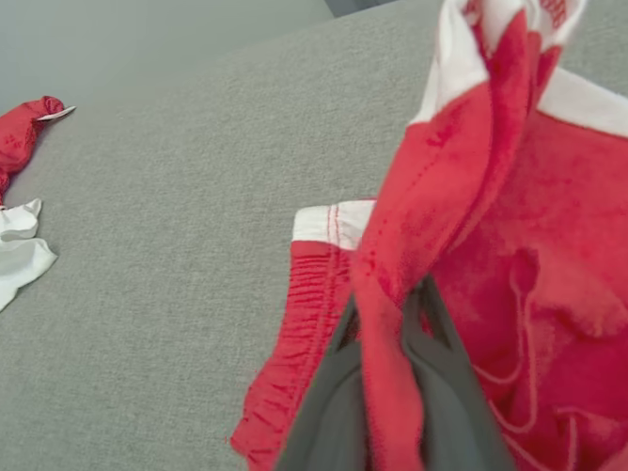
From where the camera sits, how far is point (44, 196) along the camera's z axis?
0.422 metres

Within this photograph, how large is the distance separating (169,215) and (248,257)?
83 millimetres

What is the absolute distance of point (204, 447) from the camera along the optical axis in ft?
0.729

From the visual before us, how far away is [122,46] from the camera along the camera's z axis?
843 millimetres

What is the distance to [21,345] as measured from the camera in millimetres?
340

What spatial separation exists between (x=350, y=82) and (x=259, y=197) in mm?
92

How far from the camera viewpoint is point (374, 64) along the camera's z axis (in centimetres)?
28.7

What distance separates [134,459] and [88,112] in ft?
1.166

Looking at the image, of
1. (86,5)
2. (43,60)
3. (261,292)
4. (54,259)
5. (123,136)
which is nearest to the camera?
(261,292)

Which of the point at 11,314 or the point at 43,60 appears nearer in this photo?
the point at 11,314

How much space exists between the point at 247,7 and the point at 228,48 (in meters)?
0.094

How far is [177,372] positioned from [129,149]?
208mm

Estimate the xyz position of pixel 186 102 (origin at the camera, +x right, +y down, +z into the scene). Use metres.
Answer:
(-0.098, -0.104, 0.381)

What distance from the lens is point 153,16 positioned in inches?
30.30

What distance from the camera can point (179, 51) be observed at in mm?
829

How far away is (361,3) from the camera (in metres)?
0.664

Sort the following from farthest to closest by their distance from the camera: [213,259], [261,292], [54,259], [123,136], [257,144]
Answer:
[123,136]
[54,259]
[257,144]
[213,259]
[261,292]

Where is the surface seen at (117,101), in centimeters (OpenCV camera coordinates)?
(-18.1, -12.5, 46.1)

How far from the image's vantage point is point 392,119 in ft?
0.828

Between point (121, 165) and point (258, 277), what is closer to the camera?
point (258, 277)

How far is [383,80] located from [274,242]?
0.116 m

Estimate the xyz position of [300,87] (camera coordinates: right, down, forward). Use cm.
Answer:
(-0.8, -9.7, 31.2)

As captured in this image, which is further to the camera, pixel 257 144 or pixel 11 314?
pixel 11 314
